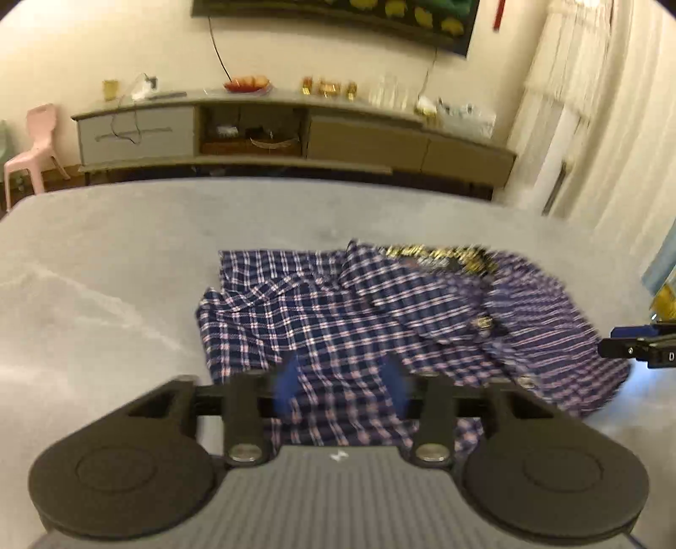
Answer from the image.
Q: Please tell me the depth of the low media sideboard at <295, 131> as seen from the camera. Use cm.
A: 140.6 cm
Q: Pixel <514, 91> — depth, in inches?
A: 57.1 in
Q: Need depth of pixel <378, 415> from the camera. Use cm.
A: 18.4 cm
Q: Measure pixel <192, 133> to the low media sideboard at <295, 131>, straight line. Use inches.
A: 20.0 in
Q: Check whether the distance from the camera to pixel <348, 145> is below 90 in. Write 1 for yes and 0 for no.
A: 1
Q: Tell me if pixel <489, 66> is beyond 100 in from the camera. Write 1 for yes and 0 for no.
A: 0
